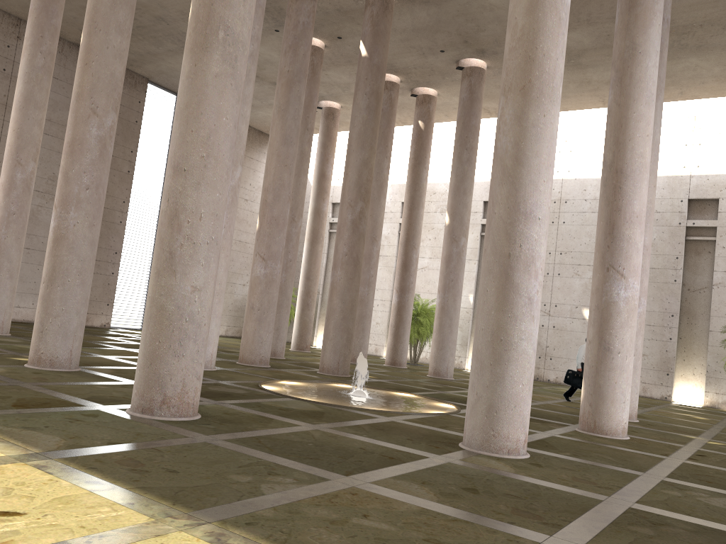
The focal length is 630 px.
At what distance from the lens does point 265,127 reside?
31.3 m

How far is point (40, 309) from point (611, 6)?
15.5 m

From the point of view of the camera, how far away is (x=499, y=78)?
2200 centimetres

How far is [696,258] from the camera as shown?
22.7 m

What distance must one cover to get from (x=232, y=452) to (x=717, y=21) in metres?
17.3

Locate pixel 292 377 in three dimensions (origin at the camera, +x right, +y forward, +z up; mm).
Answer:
(-1595, 14219, -2397)

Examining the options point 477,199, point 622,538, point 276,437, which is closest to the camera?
point 622,538

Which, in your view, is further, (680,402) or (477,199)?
(477,199)

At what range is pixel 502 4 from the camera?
676 inches

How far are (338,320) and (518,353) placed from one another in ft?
29.1

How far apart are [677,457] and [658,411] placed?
28.4 feet

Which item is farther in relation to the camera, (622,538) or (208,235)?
(208,235)

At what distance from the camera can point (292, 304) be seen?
32.6 meters

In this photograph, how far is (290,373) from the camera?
15.2 meters

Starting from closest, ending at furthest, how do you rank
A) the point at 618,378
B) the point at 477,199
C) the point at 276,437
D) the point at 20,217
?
the point at 276,437 < the point at 618,378 < the point at 20,217 < the point at 477,199

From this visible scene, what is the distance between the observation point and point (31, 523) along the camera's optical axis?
3.67 metres

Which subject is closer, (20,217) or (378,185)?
(20,217)

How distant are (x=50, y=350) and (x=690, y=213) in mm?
21508

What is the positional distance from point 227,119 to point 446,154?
21948mm

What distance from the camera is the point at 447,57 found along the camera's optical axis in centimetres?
2081

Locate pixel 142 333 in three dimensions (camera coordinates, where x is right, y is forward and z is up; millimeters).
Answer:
(-2661, 7600, -741)

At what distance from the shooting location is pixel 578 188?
82.6 feet

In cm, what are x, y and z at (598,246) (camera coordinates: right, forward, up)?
(418, 1118, 46)
